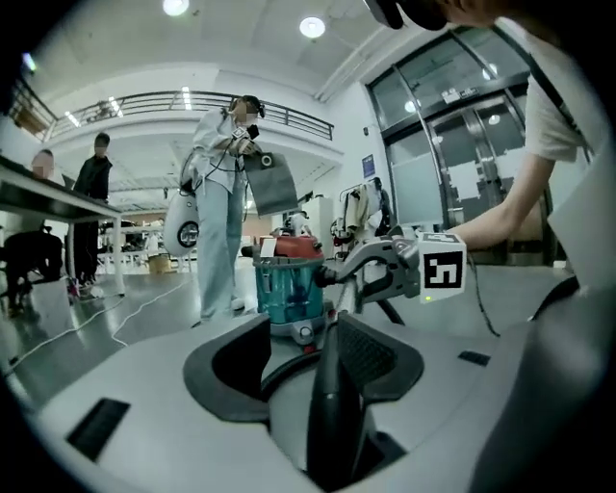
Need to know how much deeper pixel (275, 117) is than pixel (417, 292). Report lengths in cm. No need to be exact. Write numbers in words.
two hundred forty-six centimetres
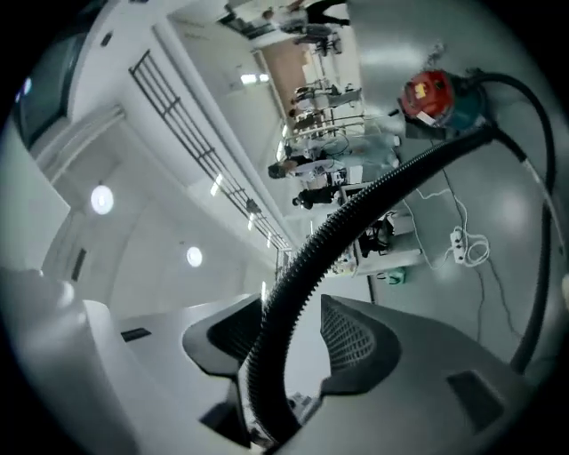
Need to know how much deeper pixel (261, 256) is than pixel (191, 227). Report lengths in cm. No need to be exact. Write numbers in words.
three hundred sixty-three centimetres
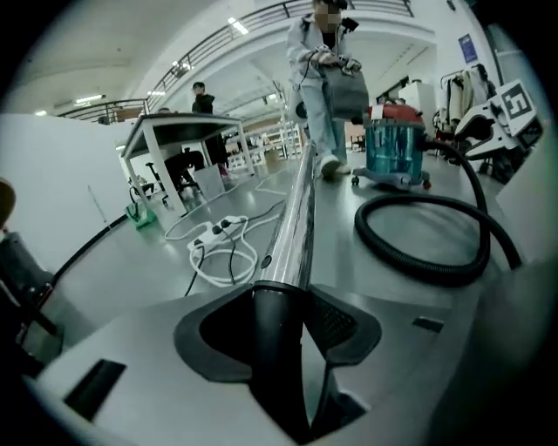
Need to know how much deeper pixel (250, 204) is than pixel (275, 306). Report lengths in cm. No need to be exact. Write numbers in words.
sixty-eight centimetres
